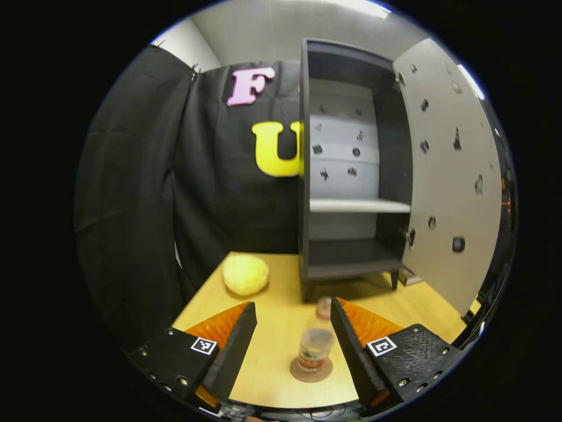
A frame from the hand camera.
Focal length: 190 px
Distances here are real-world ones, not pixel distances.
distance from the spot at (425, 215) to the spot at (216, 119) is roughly 1089 mm
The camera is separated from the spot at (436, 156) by 346 mm.
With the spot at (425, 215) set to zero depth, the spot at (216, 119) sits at 468 mm.
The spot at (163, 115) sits 795 mm from the camera.
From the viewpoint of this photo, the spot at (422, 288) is 502 mm away.
